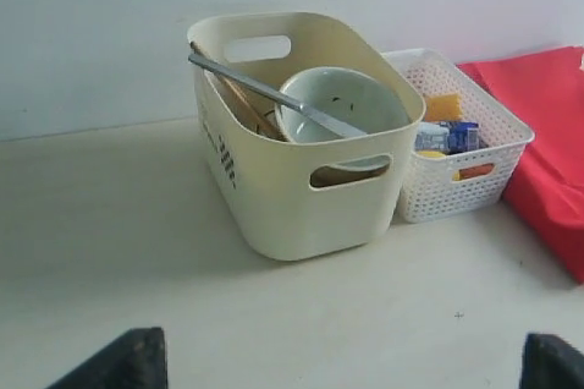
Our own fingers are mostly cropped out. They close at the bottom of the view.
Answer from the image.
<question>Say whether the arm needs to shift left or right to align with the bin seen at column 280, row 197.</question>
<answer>Left</answer>
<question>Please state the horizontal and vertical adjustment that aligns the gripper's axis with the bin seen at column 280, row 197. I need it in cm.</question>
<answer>Left: 5.5 cm, down: 9.3 cm</answer>
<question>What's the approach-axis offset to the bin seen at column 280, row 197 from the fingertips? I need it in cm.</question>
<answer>Around 37.4 cm</answer>
